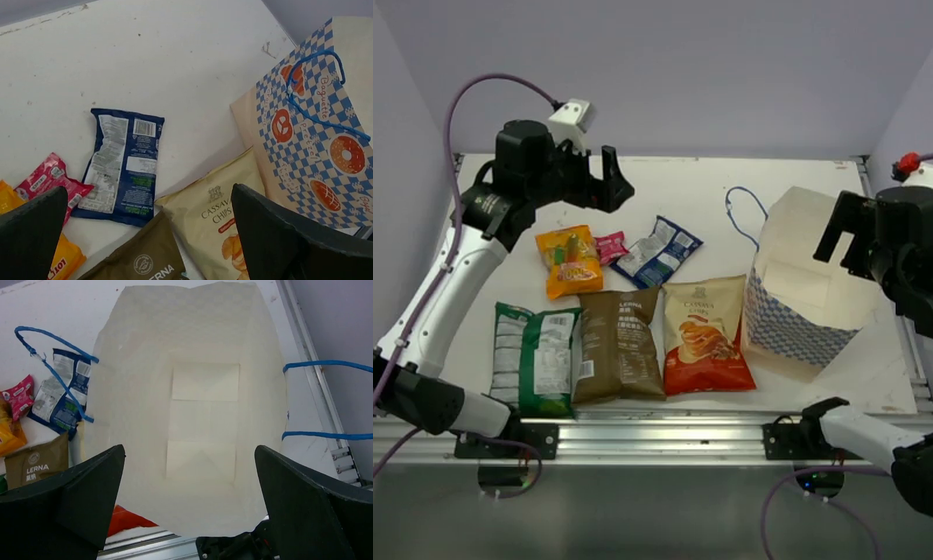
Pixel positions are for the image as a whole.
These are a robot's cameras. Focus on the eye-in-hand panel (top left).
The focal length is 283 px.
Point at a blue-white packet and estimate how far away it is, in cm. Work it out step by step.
Location: (124, 164)
Opposite edges: (112, 219), (129, 112)
Span in the image = √((129 - 112)² + (219 - 112)²) = 108 px
Actual span ≈ 18.5 cm
Depth = focal length × actual span / span in the image = 283 × 18.5 / 108 = 48.5 cm
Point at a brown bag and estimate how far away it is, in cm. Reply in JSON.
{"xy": [145, 276], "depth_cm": 37.8}
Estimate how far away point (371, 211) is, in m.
0.34
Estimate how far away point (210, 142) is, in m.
0.56
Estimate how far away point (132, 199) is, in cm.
46.2
